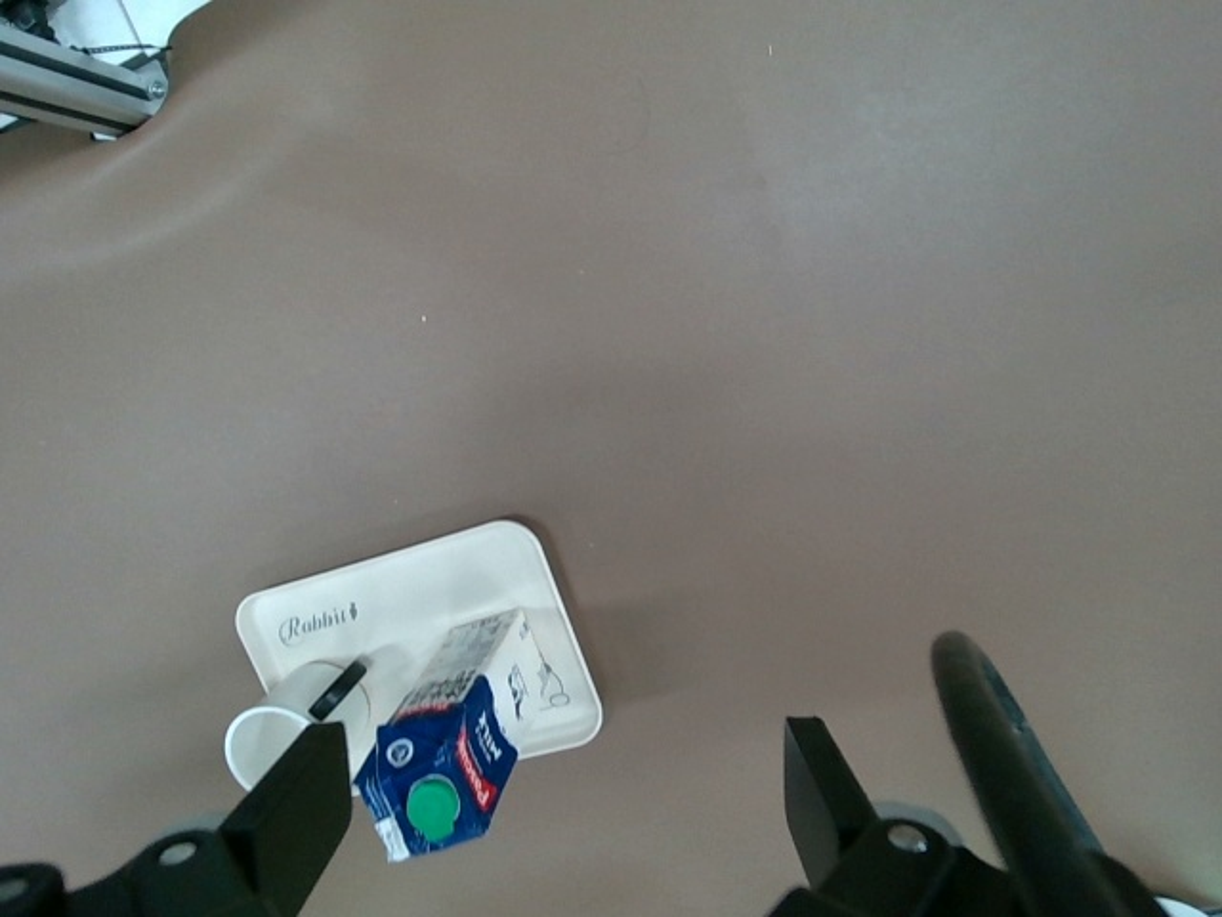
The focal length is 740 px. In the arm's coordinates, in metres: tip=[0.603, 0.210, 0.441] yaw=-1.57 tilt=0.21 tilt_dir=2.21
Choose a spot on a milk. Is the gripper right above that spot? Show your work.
Milk: pixel (449, 765)
Where the gripper would land: (687, 406)
Offset right in the picture ≈ -0.137 m
Offset up in the picture ≈ -0.201 m
Picture right, in the arm's axes = (cos(yaw), sin(yaw)) = (cos(-1.57), sin(-1.57)) = (0.001, -1.000)
Picture up, in the arm's axes = (-sin(yaw), cos(yaw)) = (1.000, 0.001)
Move = offset right · picture right + offset up · picture up = -0.137 · (0.001, -1.000) + (-0.201) · (1.000, 0.001) = (-0.201, 0.137) m
Goal = tip + move = (0.603, 0.210) + (-0.201, 0.137) = (0.402, 0.347) m
Distance to move = √((-0.201)² + 0.137²) = 0.243 m
Lined up (within 0.02 m)? 0.243 ≥ 0.02, so no
